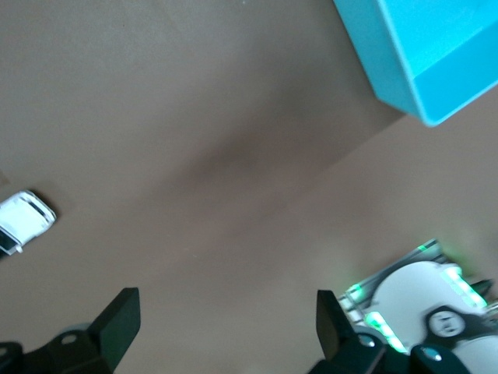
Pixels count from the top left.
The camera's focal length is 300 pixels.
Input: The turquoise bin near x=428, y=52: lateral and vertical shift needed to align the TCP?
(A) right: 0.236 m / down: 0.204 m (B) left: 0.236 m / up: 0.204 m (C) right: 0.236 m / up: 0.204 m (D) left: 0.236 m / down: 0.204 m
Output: C
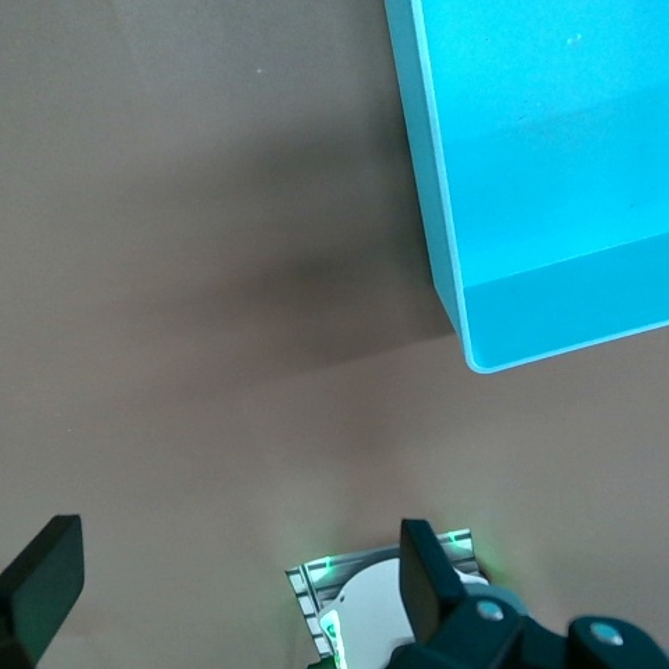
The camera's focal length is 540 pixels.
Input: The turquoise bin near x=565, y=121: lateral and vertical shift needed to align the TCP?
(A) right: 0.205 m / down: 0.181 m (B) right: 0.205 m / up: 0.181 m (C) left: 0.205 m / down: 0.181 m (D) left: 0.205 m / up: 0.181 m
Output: B
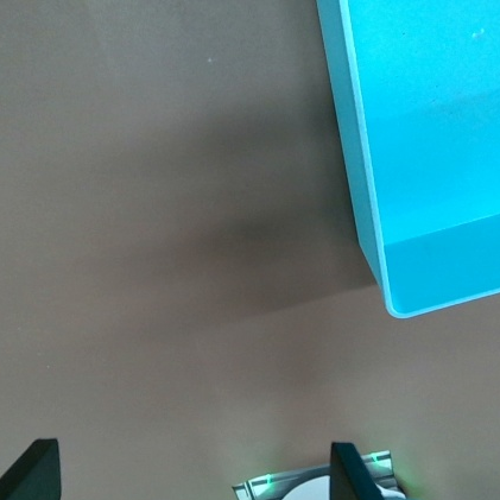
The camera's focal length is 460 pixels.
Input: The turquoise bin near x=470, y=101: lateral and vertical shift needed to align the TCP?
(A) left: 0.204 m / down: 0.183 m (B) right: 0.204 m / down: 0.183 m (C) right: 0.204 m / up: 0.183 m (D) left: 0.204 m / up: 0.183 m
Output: C
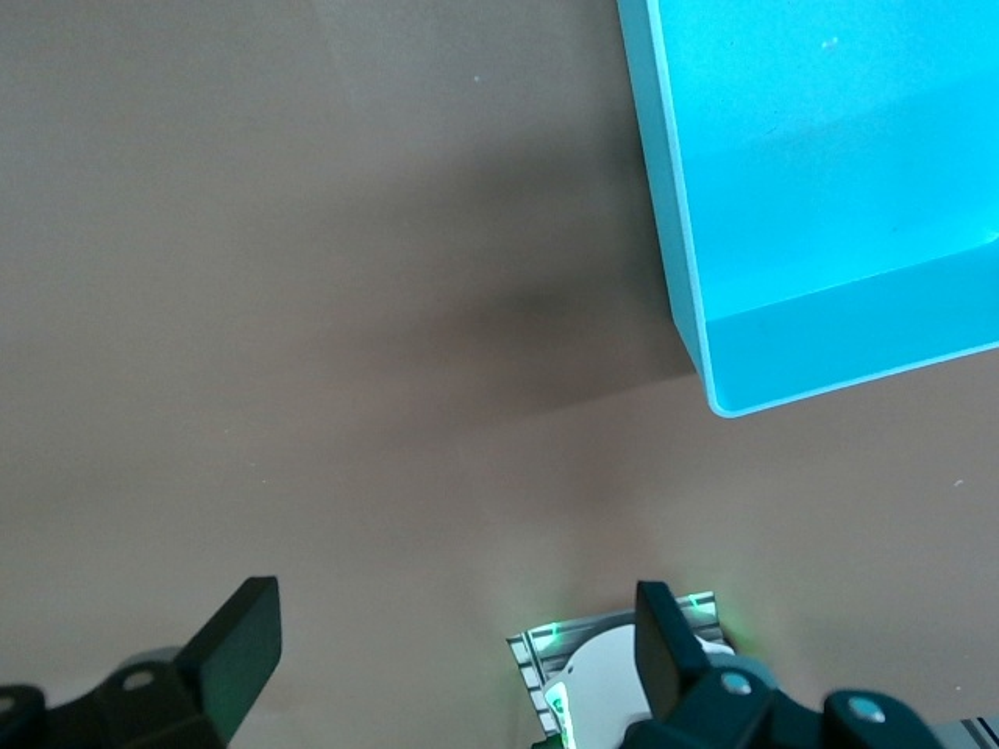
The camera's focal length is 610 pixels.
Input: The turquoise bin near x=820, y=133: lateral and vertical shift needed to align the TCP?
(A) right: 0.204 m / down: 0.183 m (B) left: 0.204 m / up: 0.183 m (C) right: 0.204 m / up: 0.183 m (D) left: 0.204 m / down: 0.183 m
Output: C
